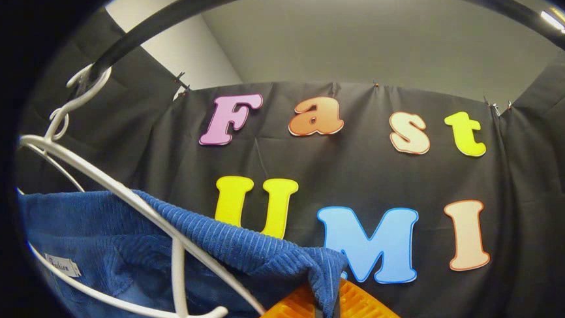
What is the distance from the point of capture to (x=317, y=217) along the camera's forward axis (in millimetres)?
625

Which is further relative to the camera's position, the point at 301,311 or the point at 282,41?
the point at 282,41

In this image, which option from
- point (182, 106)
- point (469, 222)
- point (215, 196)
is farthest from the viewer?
point (182, 106)

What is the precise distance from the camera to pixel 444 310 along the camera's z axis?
0.318m

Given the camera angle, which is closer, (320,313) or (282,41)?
(320,313)

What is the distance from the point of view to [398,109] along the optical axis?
2.528ft

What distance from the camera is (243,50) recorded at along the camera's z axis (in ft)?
7.005

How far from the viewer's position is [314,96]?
35.23 inches

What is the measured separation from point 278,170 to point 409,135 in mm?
523

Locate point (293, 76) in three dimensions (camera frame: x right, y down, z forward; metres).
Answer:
(0.084, -1.167, 2.410)

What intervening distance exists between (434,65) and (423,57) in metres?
0.180

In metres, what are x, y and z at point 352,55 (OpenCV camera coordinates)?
(0.676, -1.294, 1.918)

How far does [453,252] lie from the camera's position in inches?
16.57

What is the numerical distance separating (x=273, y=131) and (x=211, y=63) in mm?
1785

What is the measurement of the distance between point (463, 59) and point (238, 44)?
8.163 ft

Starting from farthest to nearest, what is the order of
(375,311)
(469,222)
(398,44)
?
(398,44)
(469,222)
(375,311)

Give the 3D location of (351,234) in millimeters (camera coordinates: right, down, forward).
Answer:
(204, 260, 565)

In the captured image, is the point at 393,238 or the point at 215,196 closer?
the point at 393,238

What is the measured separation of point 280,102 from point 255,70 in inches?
73.02

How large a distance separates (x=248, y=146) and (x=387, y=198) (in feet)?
1.825

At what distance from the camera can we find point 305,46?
194.7 cm

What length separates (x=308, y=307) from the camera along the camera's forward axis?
0.087m

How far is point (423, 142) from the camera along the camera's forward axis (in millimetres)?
661
